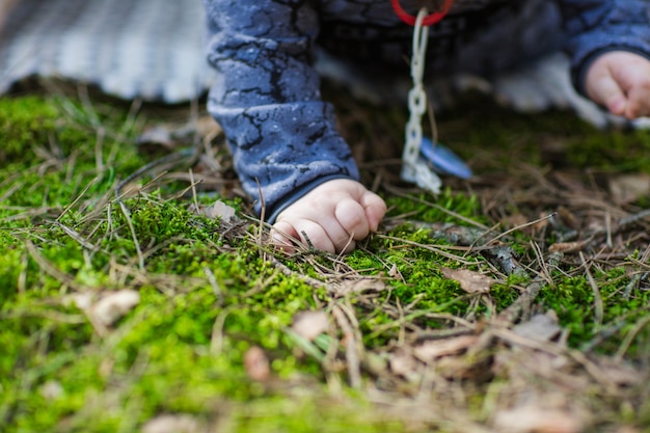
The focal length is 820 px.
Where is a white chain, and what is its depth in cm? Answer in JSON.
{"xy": [416, 112], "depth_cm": 49.0}
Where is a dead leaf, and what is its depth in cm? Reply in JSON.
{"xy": [443, 347], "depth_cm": 36.4}
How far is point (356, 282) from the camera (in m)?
0.403
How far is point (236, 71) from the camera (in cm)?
47.2
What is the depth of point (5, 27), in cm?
66.4
